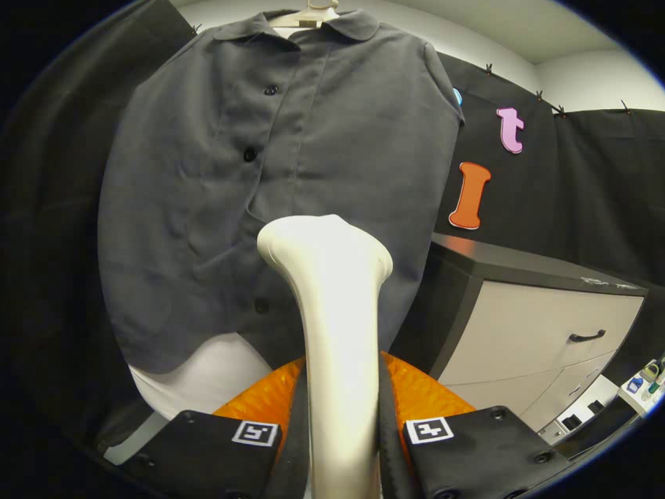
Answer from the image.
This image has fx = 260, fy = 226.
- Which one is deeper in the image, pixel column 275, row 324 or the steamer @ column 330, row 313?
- pixel column 275, row 324
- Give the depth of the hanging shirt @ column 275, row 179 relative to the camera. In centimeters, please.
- 26.7 centimeters
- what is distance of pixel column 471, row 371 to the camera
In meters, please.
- 0.253 meters
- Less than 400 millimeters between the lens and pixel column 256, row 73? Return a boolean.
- true
